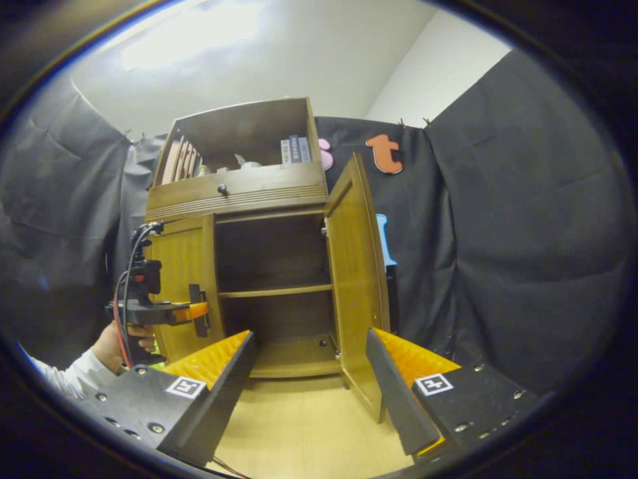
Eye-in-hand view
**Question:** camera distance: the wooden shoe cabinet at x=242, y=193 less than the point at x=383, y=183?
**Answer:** Yes.

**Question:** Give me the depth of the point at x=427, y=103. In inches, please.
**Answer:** 42.1

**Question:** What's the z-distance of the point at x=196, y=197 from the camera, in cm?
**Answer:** 47.3

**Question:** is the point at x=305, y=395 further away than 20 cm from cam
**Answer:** Yes.

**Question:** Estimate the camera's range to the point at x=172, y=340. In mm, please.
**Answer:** 404

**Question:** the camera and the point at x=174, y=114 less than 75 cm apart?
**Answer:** No.

